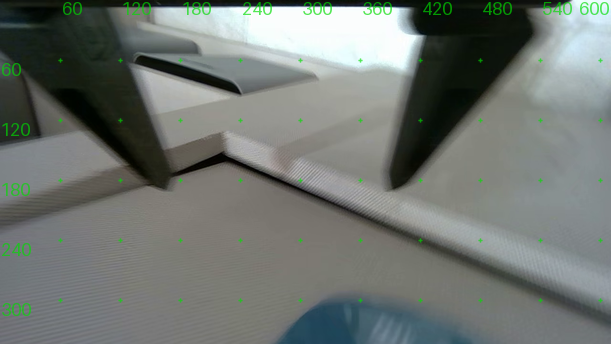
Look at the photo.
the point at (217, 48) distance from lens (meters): 0.79
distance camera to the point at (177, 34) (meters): 0.83
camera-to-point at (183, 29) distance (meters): 0.85
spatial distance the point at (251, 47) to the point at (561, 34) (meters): 0.60
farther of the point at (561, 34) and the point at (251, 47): point at (251, 47)
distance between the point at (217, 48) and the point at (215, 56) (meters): 0.23
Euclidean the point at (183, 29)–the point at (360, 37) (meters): 0.50
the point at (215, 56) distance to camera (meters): 0.59
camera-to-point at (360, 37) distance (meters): 0.65
